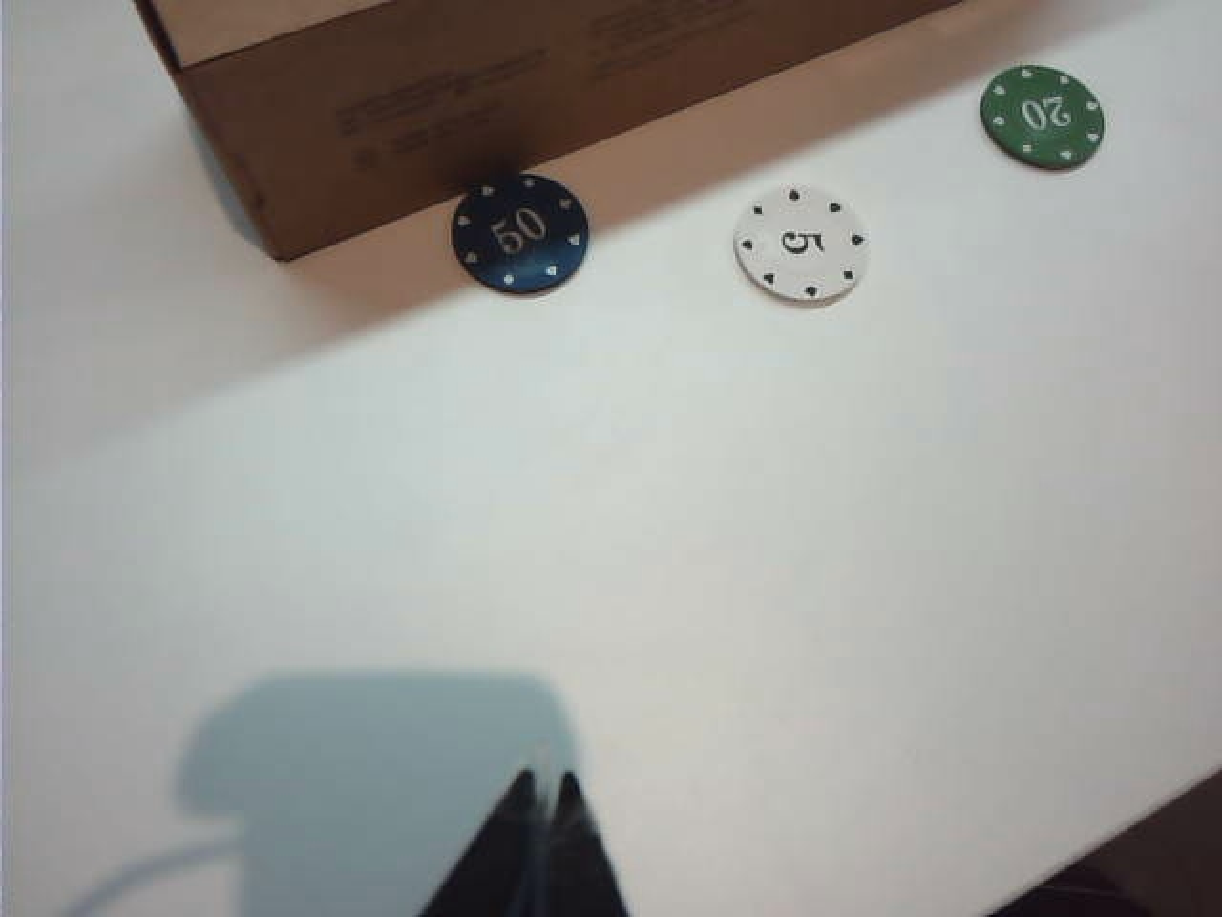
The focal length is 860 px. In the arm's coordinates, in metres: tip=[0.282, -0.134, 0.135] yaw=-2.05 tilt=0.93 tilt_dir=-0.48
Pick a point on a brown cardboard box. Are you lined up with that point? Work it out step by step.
Brown cardboard box: at (350, 113)
Spot straight below the gripper: (578, 831)
Offset right in the picture ≈ -0.058 m
Offset up in the picture ≈ 0.151 m
Picture right, in the arm's axes = (cos(yaw), sin(yaw)) = (cos(-2.05), sin(-2.05)) = (-0.461, -0.887)
Picture up, in the arm's axes = (-sin(yaw), cos(yaw)) = (0.887, -0.461)
Move = offset right * picture right + offset up * picture up = -0.058 * (-0.461, -0.887) + 0.151 * (0.887, -0.461) = (0.161, -0.018) m
New position = tip + move = (0.282, -0.134) + (0.161, -0.018) = (0.443, -0.152) m
Length of the move = sqrt(0.161^2 + (-0.018)^2) = 0.162 m
Lined up (within 0.02 m)? 0.162 >= 0.02, so no
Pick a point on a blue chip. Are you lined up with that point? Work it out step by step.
Blue chip: at (520, 230)
Spot straight below the gripper: (578, 831)
Offset right in the picture ≈ -0.023 m
Offset up in the picture ≈ 0.154 m
Picture right, in the arm's axes = (cos(yaw), sin(yaw)) = (cos(-2.05), sin(-2.05)) = (-0.461, -0.887)
Picture up, in the arm's axes = (-sin(yaw), cos(yaw)) = (0.887, -0.461)
Move = offset right * picture right + offset up * picture up = -0.023 * (-0.461, -0.887) + 0.154 * (0.887, -0.461) = (0.147, -0.051) m
New position = tip + move = (0.282, -0.134) + (0.147, -0.051) = (0.429, -0.185) m
Length of the move = sqrt(0.147^2 + (-0.051)^2) = 0.156 m
Lined up (within 0.02 m)? 0.156 >= 0.02, so no
